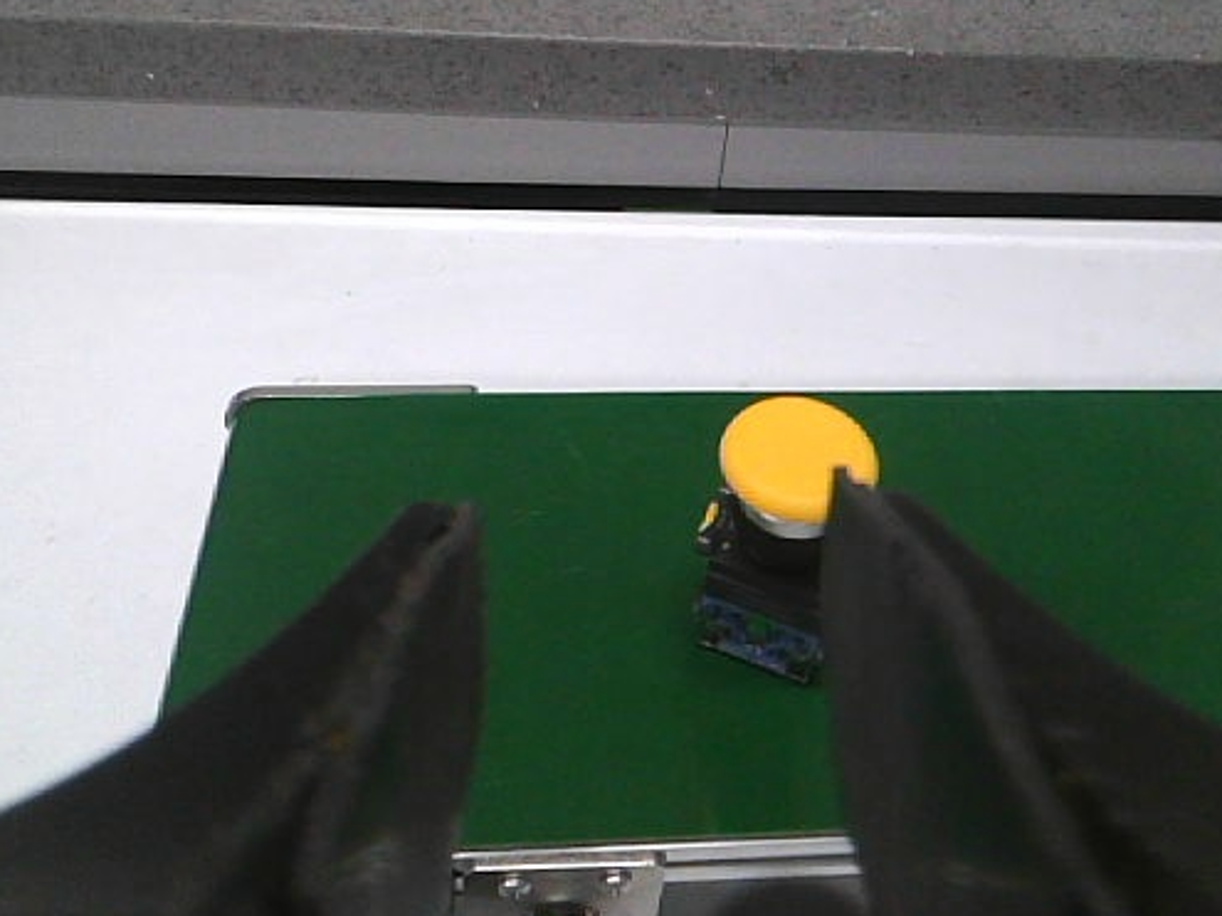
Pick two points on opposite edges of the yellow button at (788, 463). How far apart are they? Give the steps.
Actual size ≈ 3.5 cm
Endpoints: (743, 504), (845, 414)
Size in pixels = √((845 − 743)² + (504 − 414)²) = 136 px
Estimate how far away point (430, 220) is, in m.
0.578
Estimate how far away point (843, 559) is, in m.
0.122
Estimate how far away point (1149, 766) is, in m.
0.072
